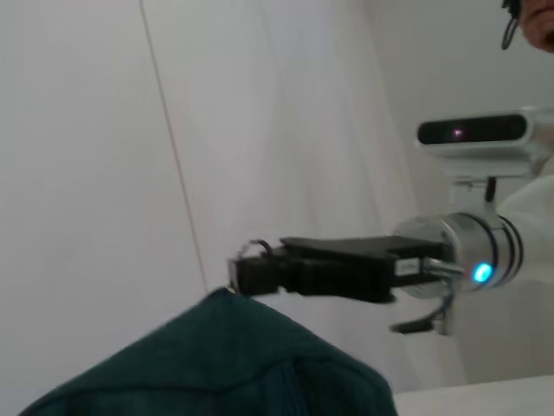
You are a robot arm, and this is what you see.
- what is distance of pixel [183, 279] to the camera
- Approximately 0.64 metres.
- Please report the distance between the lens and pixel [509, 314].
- The camera is 1.43 metres from pixel [509, 314].
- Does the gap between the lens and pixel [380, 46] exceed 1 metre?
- yes
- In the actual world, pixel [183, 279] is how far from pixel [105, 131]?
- Roughly 0.20 metres.
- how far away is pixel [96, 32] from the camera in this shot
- It's roughly 0.63 metres from the lens.
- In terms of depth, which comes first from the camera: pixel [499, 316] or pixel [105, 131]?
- Should be pixel [105, 131].
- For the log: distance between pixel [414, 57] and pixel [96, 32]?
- Best guess: 1.11 metres.
